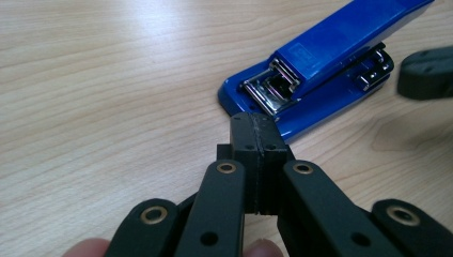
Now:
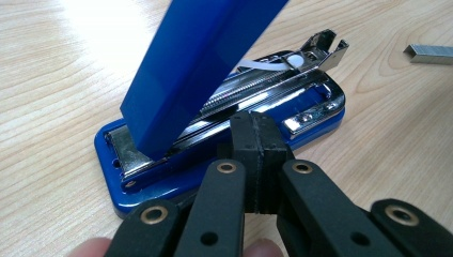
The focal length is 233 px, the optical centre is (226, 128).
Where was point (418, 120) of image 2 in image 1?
out of view
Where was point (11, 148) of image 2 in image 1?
[232, 70]
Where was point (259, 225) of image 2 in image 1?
[411, 166]
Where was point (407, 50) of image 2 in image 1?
out of view
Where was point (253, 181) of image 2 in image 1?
on the gripper
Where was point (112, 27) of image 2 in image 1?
out of view
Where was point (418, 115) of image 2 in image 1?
out of view
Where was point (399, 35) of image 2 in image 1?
out of view
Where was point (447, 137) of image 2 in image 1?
out of view
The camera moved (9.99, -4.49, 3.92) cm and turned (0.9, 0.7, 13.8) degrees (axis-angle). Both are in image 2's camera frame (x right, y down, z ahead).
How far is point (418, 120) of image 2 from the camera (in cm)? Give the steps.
Match in image 1: out of view, so can't triangulate
Depth ≈ 14.6 cm
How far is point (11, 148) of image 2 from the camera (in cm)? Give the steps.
Match in image 1: (232, 70)
Lens distortion: small
With the camera's turn undone = (232, 70) rotated by (-0.9, -0.7, -13.8) degrees = (216, 74)
Disparity in x = 216 - 11 = 205 px
Pixels from centre = 216 - 226 = -10 px
Depth = (focal length × move right - pixels from centre × move ahead) / disparity = (233 × 9.99 - (-10) × 3.92) / 205 = (2327.67 - (-39.2)) / 205 = 2366.87 / 205 = 11.5 cm
